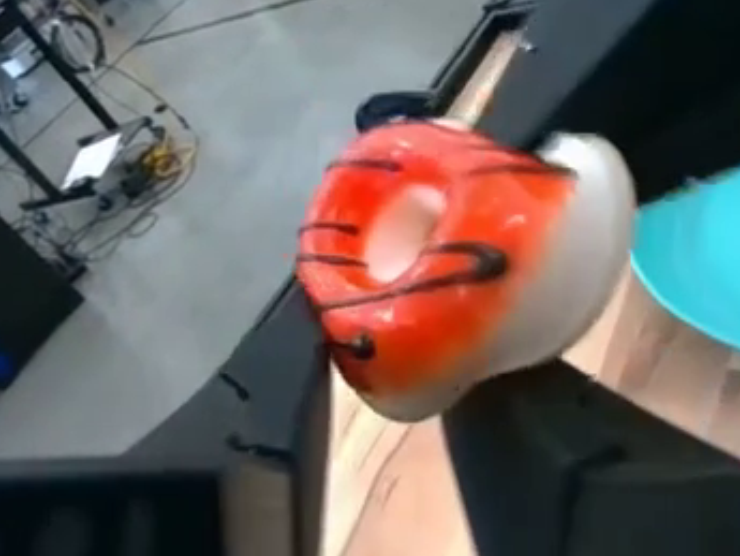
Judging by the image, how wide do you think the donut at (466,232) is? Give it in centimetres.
4.2 centimetres

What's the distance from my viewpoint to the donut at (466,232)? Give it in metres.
0.079 metres

